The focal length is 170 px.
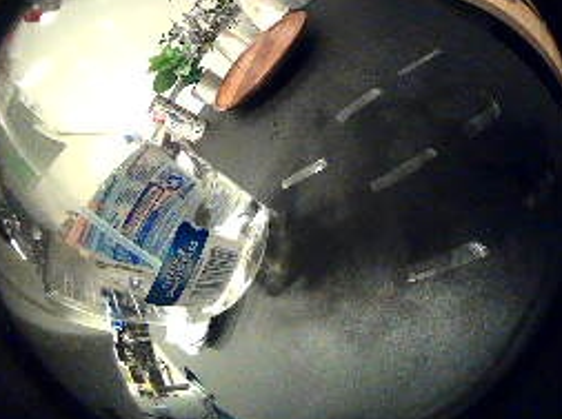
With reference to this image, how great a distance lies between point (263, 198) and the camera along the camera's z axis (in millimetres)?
179

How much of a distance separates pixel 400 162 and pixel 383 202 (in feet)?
0.096

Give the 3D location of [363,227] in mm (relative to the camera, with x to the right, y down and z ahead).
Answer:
(54, 14, 106)

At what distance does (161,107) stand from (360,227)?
49.5 cm

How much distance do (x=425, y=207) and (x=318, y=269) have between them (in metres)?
0.083

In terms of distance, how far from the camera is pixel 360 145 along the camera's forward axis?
11.3 centimetres

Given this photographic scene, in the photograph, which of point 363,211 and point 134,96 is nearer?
point 363,211

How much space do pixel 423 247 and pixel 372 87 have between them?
133mm

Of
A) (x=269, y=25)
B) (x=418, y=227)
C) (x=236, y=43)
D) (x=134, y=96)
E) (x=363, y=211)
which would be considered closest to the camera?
(x=418, y=227)

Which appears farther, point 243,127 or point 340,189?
point 243,127

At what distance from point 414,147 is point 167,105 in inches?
20.12

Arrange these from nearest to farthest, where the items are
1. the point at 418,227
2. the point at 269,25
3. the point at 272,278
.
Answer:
the point at 418,227 < the point at 272,278 < the point at 269,25

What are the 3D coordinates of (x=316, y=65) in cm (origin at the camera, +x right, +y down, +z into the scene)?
(4.9, -18.5, 16.2)

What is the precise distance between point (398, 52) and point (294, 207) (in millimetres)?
184

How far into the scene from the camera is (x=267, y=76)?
0.175 metres

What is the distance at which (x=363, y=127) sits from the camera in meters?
0.113

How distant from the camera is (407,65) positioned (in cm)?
8.3

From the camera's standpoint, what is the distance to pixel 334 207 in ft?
0.402

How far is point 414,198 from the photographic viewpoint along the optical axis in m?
0.085

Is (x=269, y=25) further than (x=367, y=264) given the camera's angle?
Yes

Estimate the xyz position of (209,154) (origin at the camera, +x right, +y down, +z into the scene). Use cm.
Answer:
(-15.7, -11.6, 33.1)

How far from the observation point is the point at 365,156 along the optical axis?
110mm

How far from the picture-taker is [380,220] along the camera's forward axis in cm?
9.8
